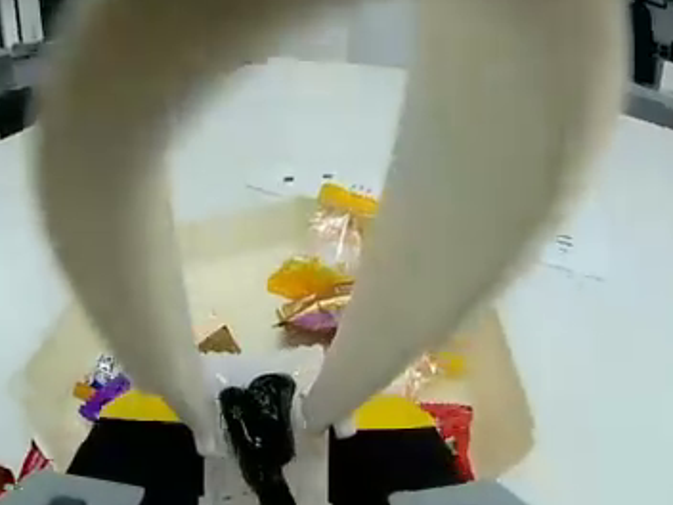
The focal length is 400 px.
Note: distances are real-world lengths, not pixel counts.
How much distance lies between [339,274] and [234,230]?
0.075m

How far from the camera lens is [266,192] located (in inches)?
13.18

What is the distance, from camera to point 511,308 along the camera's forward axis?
228mm

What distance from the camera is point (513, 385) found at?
14.4 centimetres

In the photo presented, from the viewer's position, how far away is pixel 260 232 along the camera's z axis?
0.246 meters

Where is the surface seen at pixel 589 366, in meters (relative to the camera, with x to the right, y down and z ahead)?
(0.145, 0.067, 0.189)

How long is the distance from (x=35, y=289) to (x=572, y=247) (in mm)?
390

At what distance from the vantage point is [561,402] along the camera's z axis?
0.172 meters

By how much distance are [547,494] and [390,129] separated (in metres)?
0.433

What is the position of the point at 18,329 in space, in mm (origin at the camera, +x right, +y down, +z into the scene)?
(-184, 53, 182)

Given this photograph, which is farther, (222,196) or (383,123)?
(383,123)

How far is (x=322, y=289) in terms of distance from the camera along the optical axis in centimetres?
20.9

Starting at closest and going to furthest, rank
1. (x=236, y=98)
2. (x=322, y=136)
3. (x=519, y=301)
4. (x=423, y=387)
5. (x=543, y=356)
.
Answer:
(x=423, y=387) < (x=543, y=356) < (x=519, y=301) < (x=322, y=136) < (x=236, y=98)

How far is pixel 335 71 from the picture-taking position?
0.784m

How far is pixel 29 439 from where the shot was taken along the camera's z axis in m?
0.132

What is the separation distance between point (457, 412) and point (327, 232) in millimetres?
122

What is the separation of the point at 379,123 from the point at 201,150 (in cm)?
22.7

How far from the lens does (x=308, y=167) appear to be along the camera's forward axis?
0.376m

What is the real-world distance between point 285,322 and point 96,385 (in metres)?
0.095

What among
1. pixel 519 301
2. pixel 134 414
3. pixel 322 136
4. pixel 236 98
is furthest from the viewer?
pixel 236 98

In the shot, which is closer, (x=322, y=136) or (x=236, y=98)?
(x=322, y=136)

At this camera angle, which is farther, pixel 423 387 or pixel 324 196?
pixel 324 196

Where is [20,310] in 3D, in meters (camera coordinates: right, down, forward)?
(-0.194, 0.044, 0.195)
